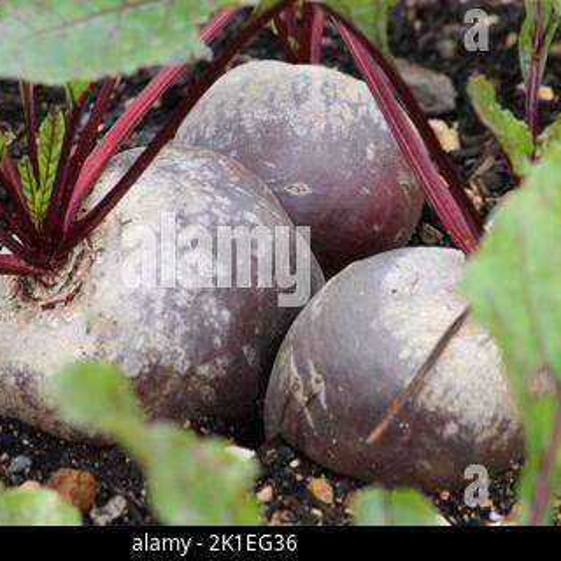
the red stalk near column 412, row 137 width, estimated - 0.8 centimetres.
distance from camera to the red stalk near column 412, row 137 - 47.4 centimetres.
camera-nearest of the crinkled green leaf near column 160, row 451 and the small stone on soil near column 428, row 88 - The crinkled green leaf.
